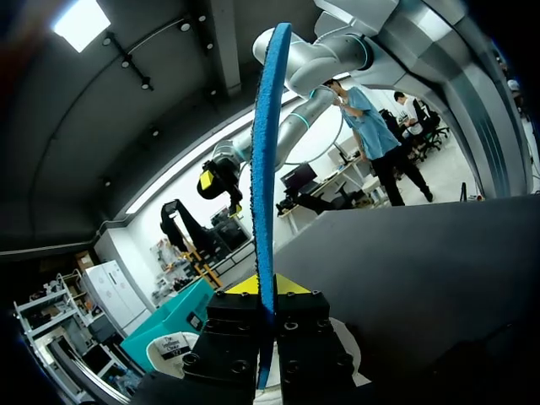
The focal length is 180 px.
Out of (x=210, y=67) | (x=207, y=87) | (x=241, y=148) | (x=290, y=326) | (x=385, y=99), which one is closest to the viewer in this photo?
(x=290, y=326)

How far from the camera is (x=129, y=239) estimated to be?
2.945 metres

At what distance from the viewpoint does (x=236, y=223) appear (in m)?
2.761

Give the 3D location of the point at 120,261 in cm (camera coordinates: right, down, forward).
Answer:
(-279.3, 104.0, 236.8)

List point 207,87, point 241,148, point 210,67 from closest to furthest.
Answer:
point 241,148, point 210,67, point 207,87

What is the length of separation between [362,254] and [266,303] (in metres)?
0.352

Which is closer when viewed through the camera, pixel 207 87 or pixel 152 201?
pixel 207 87

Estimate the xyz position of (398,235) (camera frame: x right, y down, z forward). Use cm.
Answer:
(27.4, 6.1, 30.0)

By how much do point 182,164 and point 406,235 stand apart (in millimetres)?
3254

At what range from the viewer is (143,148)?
267.8cm

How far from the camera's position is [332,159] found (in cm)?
329.8

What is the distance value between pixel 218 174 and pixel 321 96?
0.547 m

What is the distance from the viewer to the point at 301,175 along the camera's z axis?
311.0 centimetres

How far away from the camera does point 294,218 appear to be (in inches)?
116.96

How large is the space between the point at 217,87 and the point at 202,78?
0.473 m

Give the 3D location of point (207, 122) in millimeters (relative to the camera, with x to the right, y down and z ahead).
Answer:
(-1101, -1523, 2852)

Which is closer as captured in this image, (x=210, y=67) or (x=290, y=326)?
(x=290, y=326)

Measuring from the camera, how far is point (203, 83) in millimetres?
2429

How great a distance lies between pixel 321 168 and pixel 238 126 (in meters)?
1.748

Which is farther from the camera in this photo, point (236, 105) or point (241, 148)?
point (236, 105)

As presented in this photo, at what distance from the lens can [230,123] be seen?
285.6 centimetres

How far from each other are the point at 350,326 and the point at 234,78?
128.09 inches

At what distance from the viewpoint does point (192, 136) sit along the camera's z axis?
111.08 inches
